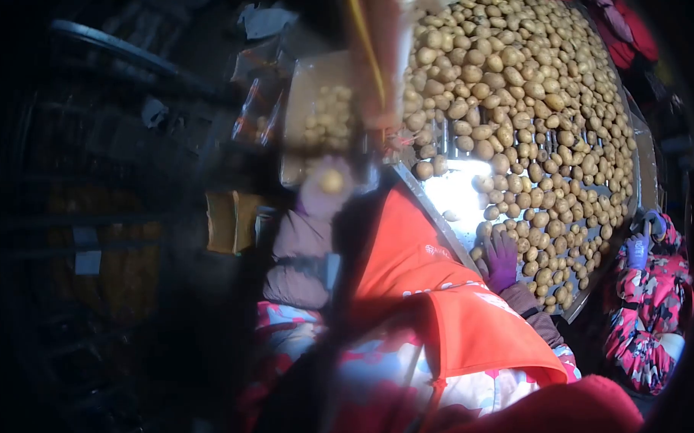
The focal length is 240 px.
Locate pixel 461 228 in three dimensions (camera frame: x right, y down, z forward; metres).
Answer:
(0.293, 0.029, 0.550)

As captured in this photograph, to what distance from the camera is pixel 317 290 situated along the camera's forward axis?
39.2 centimetres

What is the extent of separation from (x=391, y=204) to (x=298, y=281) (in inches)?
12.42

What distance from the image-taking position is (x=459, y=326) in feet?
0.602

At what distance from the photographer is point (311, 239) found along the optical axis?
42.0 cm

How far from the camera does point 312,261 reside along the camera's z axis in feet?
1.357

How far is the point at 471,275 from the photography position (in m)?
0.415

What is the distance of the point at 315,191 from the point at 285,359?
31.8 centimetres

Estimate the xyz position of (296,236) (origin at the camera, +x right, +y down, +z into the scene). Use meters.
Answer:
(-0.089, 0.035, 0.410)

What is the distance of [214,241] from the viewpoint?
2.848 ft

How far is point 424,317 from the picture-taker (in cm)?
21.0

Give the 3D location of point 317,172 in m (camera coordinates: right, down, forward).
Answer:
(-0.058, -0.089, 0.462)

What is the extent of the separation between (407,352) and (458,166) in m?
0.495

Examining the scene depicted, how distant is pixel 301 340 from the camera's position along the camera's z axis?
26.2 centimetres

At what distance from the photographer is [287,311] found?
34.9 centimetres
